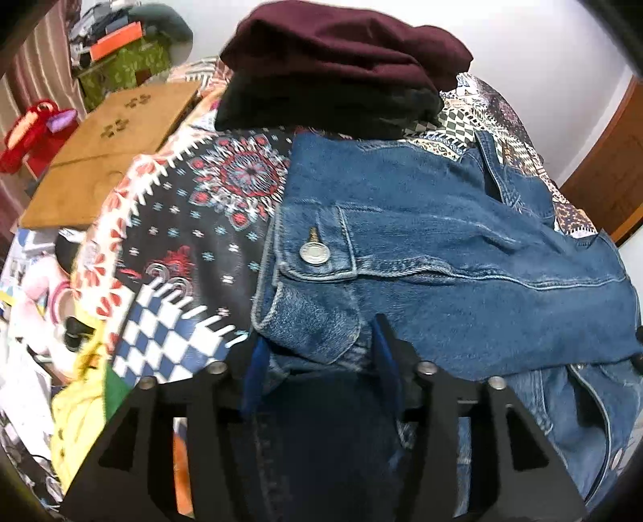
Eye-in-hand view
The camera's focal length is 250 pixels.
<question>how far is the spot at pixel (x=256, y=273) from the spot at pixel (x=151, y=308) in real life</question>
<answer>It's about 7.5 cm.</answer>
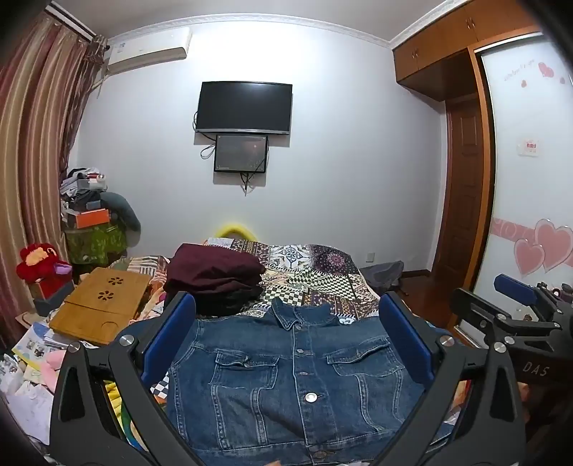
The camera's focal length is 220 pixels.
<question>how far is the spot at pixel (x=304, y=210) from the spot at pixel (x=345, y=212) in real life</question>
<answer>It's about 36.2 cm.</answer>
